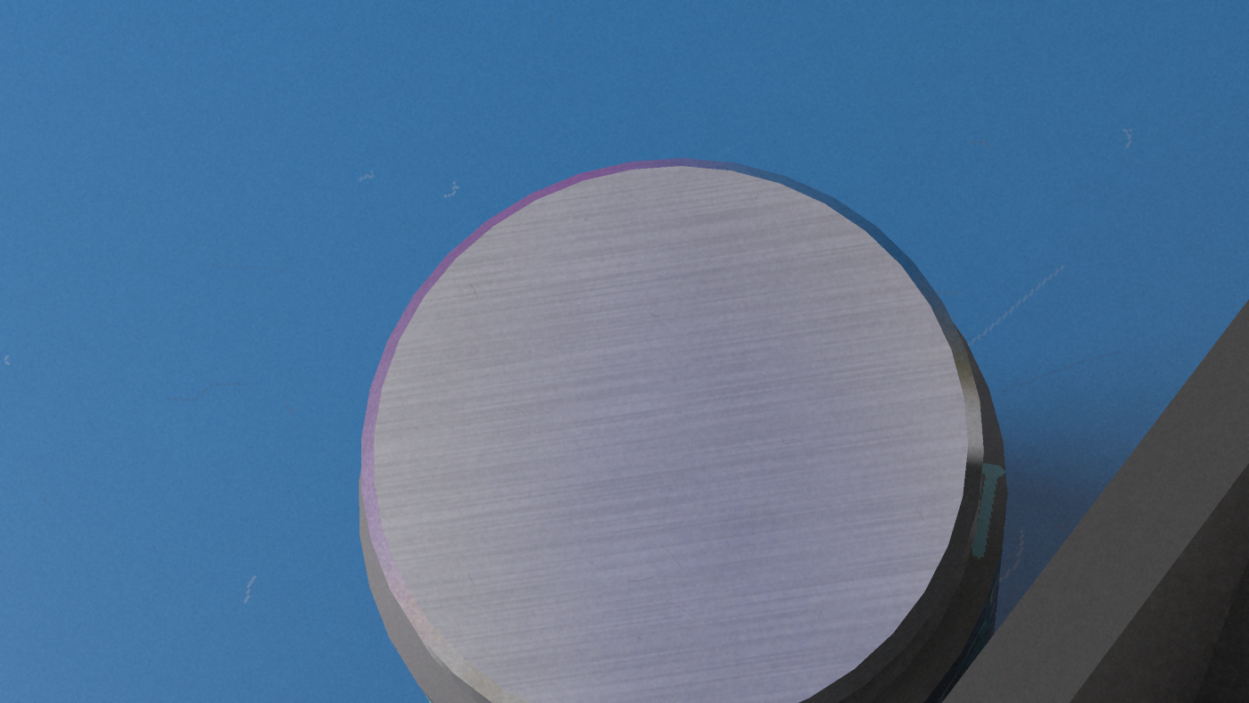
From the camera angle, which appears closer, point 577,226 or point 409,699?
point 577,226

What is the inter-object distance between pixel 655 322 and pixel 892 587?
0.05 meters

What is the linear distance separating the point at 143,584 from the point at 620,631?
6.31 inches

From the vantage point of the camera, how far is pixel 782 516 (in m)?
0.38

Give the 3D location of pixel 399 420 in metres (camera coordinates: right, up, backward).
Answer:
(-0.029, -0.009, -0.384)

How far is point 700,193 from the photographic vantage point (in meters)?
0.39

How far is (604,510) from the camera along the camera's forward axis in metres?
0.38

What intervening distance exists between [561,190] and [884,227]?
0.452 feet

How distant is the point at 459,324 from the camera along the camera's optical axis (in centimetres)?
38.7

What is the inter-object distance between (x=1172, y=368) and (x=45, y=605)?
0.19 m

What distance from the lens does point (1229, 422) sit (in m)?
0.33

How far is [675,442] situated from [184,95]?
191mm

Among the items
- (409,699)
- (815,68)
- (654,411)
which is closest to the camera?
(654,411)

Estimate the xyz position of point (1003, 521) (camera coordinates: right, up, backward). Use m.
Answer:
(0.049, -0.022, -0.392)

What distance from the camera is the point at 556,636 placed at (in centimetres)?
37.2

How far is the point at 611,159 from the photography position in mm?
529

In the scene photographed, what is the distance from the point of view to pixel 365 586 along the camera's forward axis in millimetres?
506

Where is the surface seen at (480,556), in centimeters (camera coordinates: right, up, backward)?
(-1.8, -2.6, -37.7)

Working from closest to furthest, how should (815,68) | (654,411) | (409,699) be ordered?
(654,411) < (409,699) < (815,68)

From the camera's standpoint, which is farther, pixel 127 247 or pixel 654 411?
pixel 127 247

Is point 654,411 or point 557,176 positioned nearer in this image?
point 654,411

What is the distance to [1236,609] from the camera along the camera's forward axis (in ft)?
1.38

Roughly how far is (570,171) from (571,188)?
0.448ft
